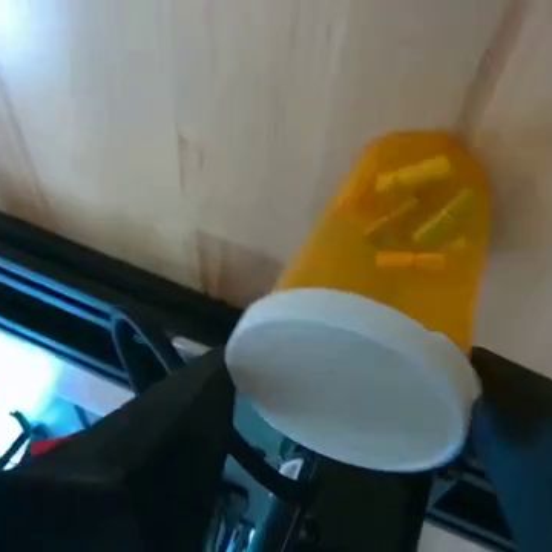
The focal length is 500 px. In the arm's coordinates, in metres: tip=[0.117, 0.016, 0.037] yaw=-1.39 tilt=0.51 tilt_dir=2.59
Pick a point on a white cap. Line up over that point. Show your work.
White cap: pixel (350, 381)
Spot straight below the gripper: (405, 226)
Gap right in the image ≈ 0.004 m
Gap up in the image ≈ 0.017 m (as if seen from straight overhead; perspective puts the point's pixel below the landing spot)
Image right, in the arm's axes = (cos(yaw), sin(yaw)) = (cos(-1.39), sin(-1.39)) = (0.180, -0.984)
Image up, in the arm's axes = (-sin(yaw), cos(yaw)) = (0.984, 0.180)
Move = gap right * image right + gap up * image up = 0.004 * (0.180, -0.984) + 0.017 * (0.984, 0.180) = (0.017, -0.001) m
Goal = tip + move = (0.117, 0.016) + (0.017, -0.001) = (0.134, 0.015) m
Length of the move = sqrt(0.017^2 + (-0.001)^2) = 0.017 m
Lined up to begin with (within 0.02 m)? 0.017 < 0.02, so yes
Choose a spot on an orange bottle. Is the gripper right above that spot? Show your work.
Orange bottle: pixel (400, 244)
Spot straight below the gripper: (405, 226)
Gap right in the image ≈ 0.006 m
Gap up in the image ≈ 0.027 m (as if seen from straight overhead; perspective puts the point's pixel below the landing spot)
Image right, in the arm's axes = (cos(yaw), sin(yaw)) = (cos(-1.39), sin(-1.39)) = (0.180, -0.984)
Image up, in the arm's axes = (-sin(yaw), cos(yaw)) = (0.984, 0.180)
Move = gap right * image right + gap up * image up = 0.006 * (0.180, -0.984) + 0.027 * (0.984, 0.180) = (0.028, -0.001) m
Goal = tip + move = (0.117, 0.016) + (0.028, -0.001) = (0.145, 0.015) m
Length of the move = sqrt(0.028^2 + (-0.001)^2) = 0.028 m
Lined up (within 0.02 m)? 0.028 >= 0.02, so no
